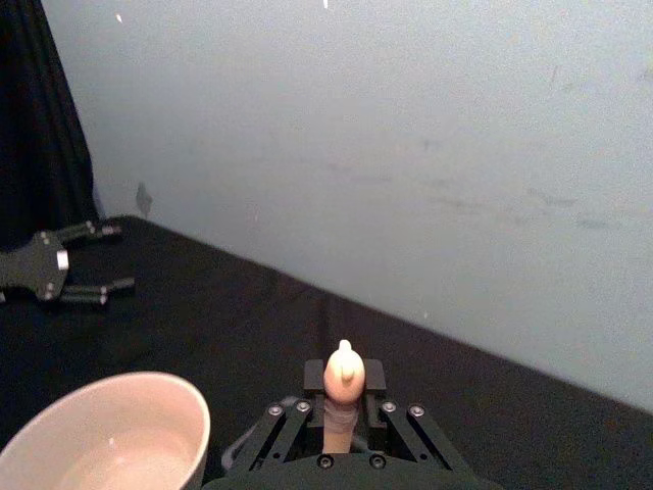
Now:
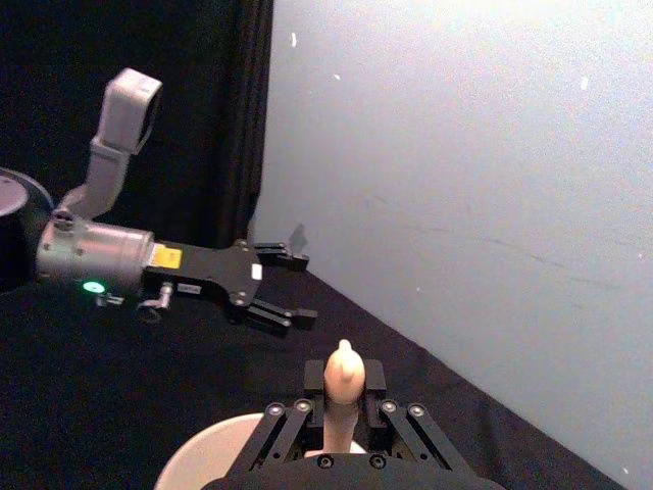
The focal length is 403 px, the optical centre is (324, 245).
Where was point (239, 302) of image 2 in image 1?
[47, 296]
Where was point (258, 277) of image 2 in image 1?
[65, 264]
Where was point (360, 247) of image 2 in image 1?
[198, 191]
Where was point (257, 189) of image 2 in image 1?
[85, 153]
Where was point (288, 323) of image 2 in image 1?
[104, 299]
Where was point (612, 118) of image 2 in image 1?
[356, 31]
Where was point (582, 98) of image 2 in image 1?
[330, 14]
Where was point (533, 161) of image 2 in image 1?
[309, 81]
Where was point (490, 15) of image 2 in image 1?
out of view
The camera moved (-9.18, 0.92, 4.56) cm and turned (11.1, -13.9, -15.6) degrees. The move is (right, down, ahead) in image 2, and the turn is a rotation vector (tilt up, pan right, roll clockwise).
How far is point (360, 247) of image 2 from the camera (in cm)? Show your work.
In image 1: (198, 191)
Lens distortion: small
Without the rotation = (198, 191) rotated by (-11.1, 13.9, 15.6) degrees = (307, 252)
Parallax in x = 307 - 360 = -53 px
Pixels from centre = 307 - 324 = -17 px
Depth = (focal length * move right - pixels from centre * move ahead) / parallax = (403 * (-9.18) - (-17) * 4.56) / (-53) = (-3699.54 - (-77.52)) / (-53) = -3622.02 / (-53) = 68.3 cm
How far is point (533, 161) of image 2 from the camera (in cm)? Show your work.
In image 1: (309, 81)
Lens distortion: small
Without the rotation = (309, 81) rotated by (-11.1, 13.9, 15.6) degrees = (439, 177)
Parallax in x = 439 - 533 = -94 px
Pixels from centre = 439 - 324 = 115 px
Depth = (focal length * move right - pixels from centre * move ahead) / parallax = (403 * (-9.18) - 115 * 4.56) / (-94) = (-3699.54 - 524.4) / (-94) = -4223.94 / (-94) = 44.9 cm
